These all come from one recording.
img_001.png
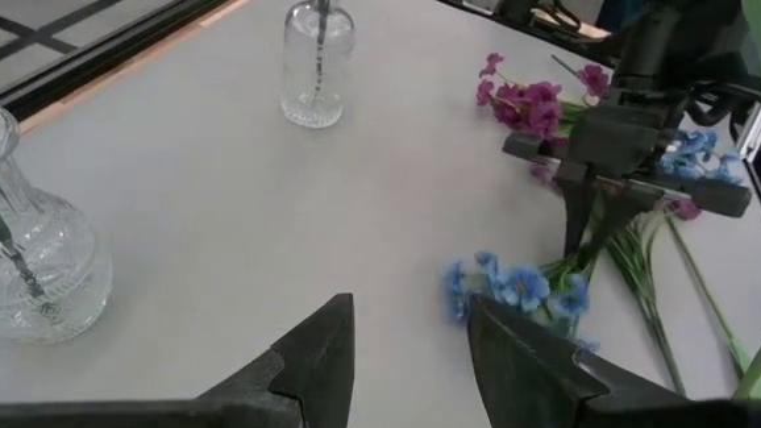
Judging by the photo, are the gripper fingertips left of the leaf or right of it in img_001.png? left
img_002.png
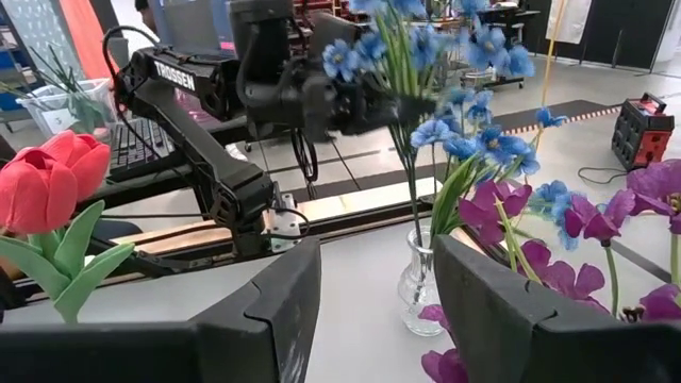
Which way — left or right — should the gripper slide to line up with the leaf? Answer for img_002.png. left
